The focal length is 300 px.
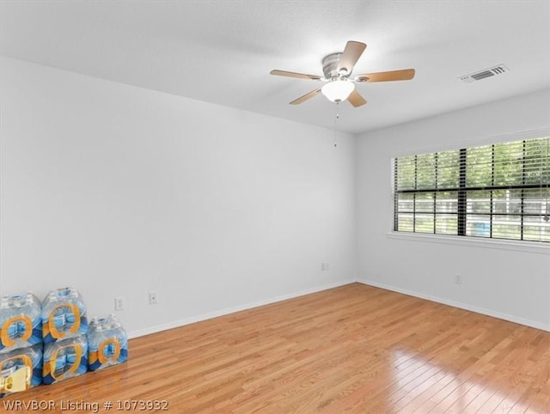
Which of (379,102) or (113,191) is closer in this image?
(113,191)

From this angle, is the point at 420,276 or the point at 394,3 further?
the point at 420,276

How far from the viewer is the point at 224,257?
365 centimetres

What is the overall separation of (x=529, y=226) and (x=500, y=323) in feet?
3.68

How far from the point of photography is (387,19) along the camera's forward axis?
1927mm

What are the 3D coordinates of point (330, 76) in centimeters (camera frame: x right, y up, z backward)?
(45, 105, -243)

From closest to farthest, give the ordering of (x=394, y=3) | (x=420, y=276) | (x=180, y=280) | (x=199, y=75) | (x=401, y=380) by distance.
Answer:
(x=394, y=3) < (x=401, y=380) < (x=199, y=75) < (x=180, y=280) < (x=420, y=276)

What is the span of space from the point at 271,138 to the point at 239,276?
1862 millimetres

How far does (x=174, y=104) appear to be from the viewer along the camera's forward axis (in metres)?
3.25

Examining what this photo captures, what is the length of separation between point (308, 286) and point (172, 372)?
2.50m

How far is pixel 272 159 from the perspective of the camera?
13.4 ft

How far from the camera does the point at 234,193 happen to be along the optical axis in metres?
3.72

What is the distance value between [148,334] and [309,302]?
6.63 feet

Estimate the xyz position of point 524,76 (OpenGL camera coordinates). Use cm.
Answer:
(233, 122, -280)

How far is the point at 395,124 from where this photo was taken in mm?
4477

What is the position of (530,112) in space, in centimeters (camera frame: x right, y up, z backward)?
(277, 102, -326)

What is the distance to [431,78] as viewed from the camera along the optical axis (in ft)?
9.30

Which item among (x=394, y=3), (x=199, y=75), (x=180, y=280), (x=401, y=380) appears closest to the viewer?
(x=394, y=3)

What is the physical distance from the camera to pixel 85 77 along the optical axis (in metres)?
2.76

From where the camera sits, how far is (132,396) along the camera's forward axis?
2.07m

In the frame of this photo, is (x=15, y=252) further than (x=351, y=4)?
Yes

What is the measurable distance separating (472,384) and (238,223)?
2.69 metres

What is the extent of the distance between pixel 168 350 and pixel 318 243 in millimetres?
2618
